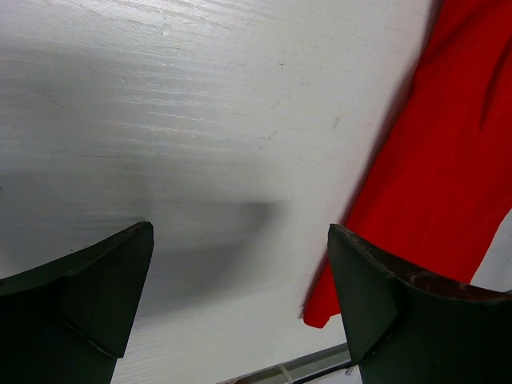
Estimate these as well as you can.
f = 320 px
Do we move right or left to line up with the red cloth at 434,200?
right
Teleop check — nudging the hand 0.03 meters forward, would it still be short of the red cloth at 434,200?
Yep
